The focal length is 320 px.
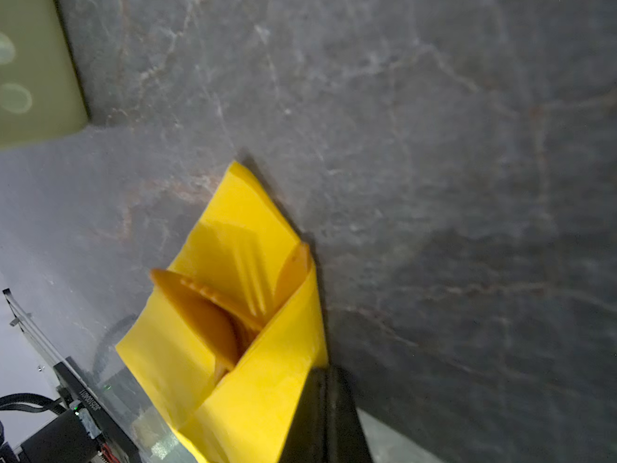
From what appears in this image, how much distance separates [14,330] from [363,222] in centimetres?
79.5

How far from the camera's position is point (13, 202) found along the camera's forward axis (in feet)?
0.925

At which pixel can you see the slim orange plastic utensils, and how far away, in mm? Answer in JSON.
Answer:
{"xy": [210, 320], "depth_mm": 116}

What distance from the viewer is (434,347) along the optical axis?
0.238 feet

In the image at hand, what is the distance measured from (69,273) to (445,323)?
28.1cm

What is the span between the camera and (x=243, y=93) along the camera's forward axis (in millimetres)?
77

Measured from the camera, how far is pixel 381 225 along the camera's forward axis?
0.225ft

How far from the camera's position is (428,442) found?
8.6 centimetres

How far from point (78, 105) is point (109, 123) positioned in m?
0.016

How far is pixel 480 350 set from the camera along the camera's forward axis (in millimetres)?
66

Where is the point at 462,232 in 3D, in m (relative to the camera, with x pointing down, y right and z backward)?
(0.000, 0.029, -0.058)

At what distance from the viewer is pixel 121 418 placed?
345mm

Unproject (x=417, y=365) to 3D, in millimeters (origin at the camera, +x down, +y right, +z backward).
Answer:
(30, 27, -78)

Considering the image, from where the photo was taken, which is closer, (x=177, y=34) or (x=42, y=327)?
(x=177, y=34)

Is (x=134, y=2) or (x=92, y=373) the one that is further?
(x=92, y=373)

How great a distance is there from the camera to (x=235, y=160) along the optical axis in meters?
0.089

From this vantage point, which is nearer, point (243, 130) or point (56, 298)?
point (243, 130)

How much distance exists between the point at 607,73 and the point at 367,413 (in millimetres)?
93
